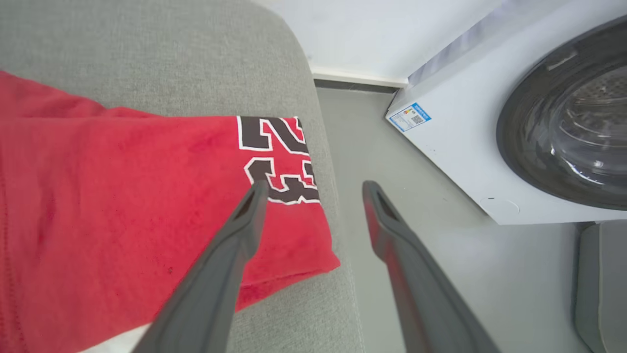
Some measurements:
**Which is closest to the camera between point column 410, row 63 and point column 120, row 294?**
point column 120, row 294

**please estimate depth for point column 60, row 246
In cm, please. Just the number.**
12.7

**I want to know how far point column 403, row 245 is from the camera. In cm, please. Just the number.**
7.3

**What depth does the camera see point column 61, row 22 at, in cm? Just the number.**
17.5

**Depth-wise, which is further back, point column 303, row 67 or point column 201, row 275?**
point column 303, row 67

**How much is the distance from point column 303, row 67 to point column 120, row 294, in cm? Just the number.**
26.3

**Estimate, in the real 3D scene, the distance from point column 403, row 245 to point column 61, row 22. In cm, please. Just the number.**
28.3

